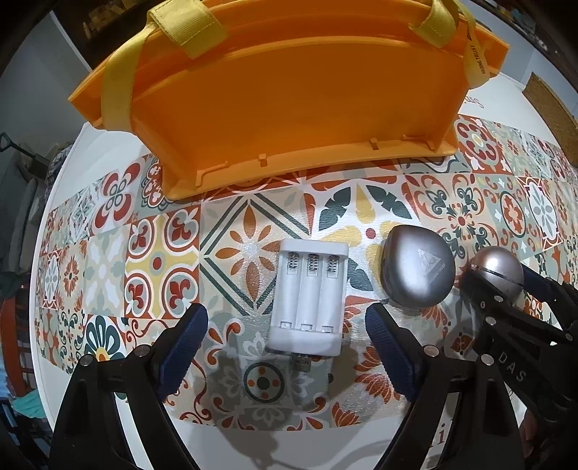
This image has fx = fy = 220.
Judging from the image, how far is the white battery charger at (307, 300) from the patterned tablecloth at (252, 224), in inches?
roughly 2.9 inches

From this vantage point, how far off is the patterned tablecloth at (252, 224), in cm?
roughly 17.5 centimetres

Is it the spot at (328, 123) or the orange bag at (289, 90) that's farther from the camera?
the spot at (328, 123)

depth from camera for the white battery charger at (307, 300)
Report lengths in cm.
roughly 14.5 centimetres

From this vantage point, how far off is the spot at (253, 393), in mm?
roughly 135 millimetres

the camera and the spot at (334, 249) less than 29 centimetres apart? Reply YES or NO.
YES

